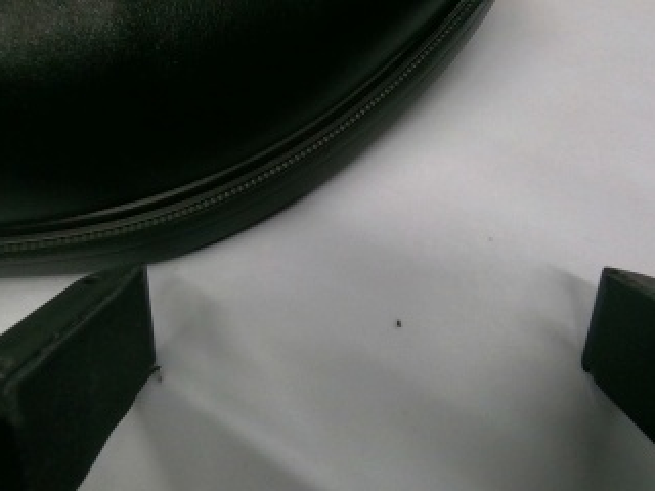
> what depth is the spot at column 318, row 418 at
Options: 4.4 inches | 2.4 inches | 0.7 inches | 1.3 inches
4.4 inches
> What's the range from the camera to the spot at column 592, row 131?
Options: 1.9 inches | 2.7 inches | 3.9 inches | 5.5 inches
5.5 inches
> How far away does the spot at column 559, row 459 sit from the point where this was shot?
Options: 4.3 inches | 2.4 inches | 7.6 inches | 13.7 inches
4.3 inches
> What's the camera depth reading for the spot at column 119, row 246?
Options: 2.1 inches | 4.5 inches
4.5 inches
> depth from camera for the spot at column 318, row 242
Options: 5.0 inches | 9.7 inches
5.0 inches
> If you measured straight from the spot at column 559, row 459 to the spot at column 318, row 418 with a ruler, what would you get?
Options: 1.2 inches | 2.4 inches
2.4 inches
> How far off is the spot at column 252, row 275 from whoever took this picture?
Options: 19.4 inches | 9.8 inches | 4.9 inches
4.9 inches
> Depth estimate for the spot at column 471, row 457, please.
Options: 2.0 inches | 4.3 inches
4.3 inches
